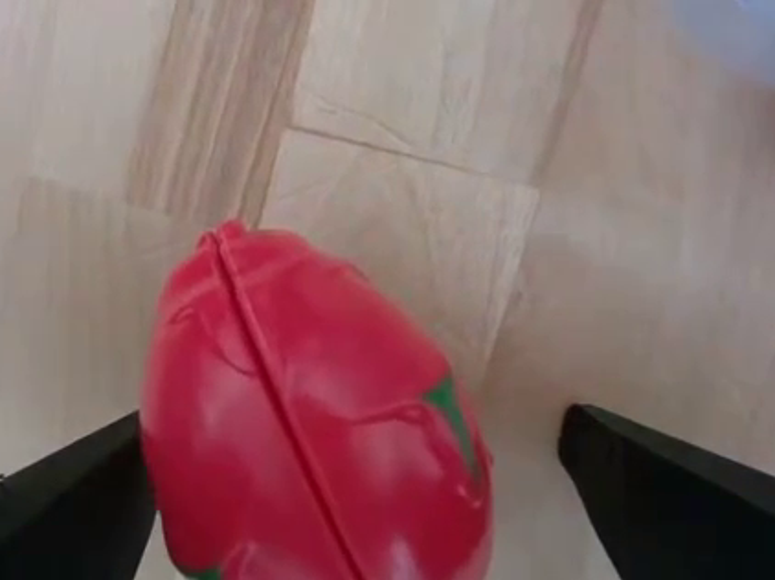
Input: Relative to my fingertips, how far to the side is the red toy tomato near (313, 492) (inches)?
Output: That's 0.4 inches left.
